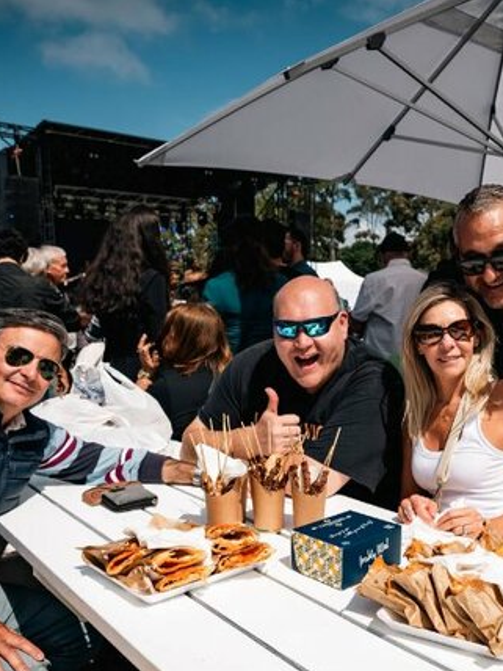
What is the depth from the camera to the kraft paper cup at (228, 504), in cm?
191.0
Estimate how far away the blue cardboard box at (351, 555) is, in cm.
157.9
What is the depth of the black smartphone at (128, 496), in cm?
217.2
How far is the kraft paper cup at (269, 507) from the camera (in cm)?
190.2
